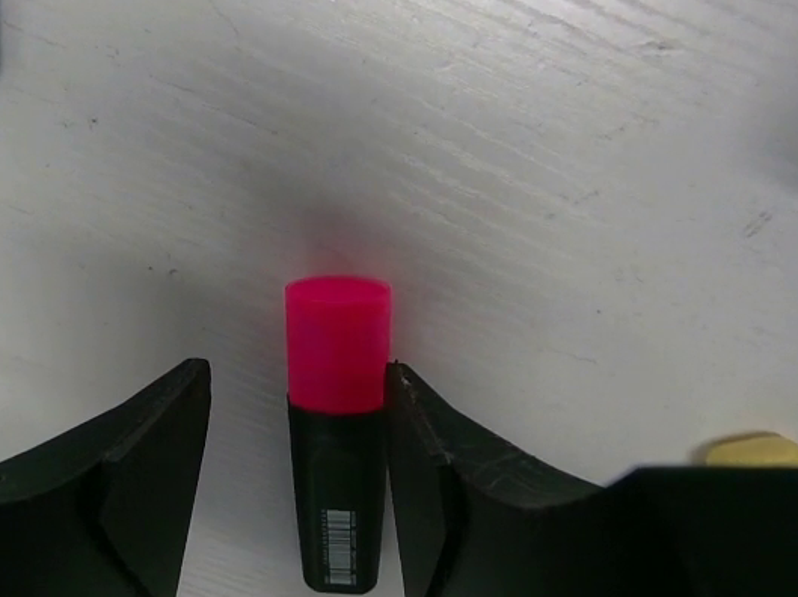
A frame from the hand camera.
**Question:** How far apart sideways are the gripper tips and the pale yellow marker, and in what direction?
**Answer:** 12.5cm to the right

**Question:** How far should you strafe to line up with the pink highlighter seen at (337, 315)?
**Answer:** 1.1cm to the right

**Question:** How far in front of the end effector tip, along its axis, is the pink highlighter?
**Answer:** approx. 0.5cm

